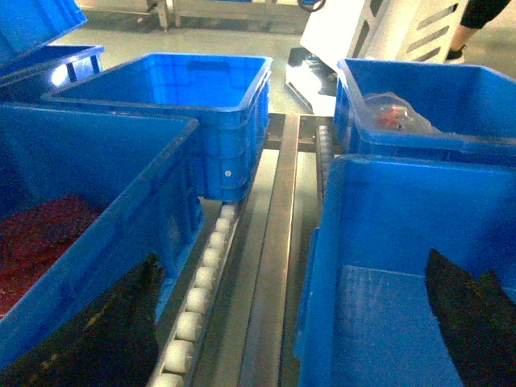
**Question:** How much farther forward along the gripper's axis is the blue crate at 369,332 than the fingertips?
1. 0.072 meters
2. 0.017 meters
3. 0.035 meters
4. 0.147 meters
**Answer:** 4

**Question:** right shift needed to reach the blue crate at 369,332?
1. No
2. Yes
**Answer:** 2

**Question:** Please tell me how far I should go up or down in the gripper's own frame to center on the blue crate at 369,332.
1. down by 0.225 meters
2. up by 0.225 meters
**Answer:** 1

